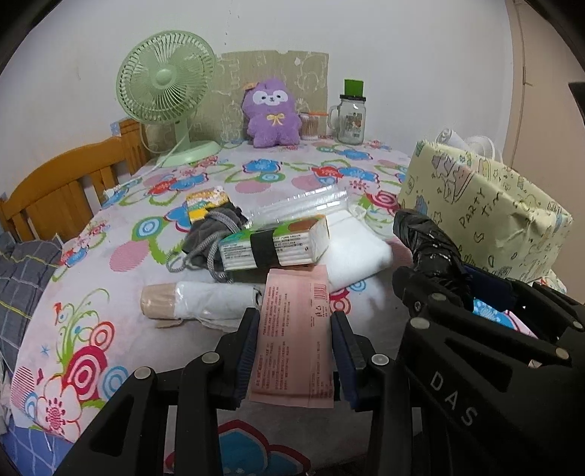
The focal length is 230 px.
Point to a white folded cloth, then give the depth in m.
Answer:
(360, 252), 0.183 m

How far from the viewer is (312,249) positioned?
149 mm

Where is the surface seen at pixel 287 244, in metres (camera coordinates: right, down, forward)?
(-0.003, 0.004, 0.151)

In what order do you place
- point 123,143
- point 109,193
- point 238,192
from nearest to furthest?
point 238,192, point 109,193, point 123,143

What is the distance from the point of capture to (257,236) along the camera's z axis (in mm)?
157

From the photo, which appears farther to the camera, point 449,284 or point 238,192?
point 238,192

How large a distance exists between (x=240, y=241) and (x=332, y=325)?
85mm

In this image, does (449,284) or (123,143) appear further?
(123,143)

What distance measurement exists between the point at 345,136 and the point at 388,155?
0.435ft

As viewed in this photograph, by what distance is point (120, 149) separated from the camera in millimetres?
521

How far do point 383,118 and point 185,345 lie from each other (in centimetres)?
85.6

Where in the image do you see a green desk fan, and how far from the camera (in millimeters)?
[166, 87], 339 millimeters

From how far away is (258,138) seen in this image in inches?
21.22

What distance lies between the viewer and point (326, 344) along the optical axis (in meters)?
0.107

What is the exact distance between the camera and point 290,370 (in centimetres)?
9.8

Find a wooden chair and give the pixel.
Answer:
[61, 184]

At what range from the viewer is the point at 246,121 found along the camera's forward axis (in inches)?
24.88

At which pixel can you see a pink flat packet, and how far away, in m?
(296, 331), 0.114 m

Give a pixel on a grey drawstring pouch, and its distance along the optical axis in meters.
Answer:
(210, 228), 0.190 meters

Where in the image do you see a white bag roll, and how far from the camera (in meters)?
(200, 303), 0.150 meters

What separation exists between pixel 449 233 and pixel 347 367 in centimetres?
17.3

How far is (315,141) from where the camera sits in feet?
1.996

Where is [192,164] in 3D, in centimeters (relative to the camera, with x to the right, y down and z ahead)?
(-22.9, -17.3, 47.8)
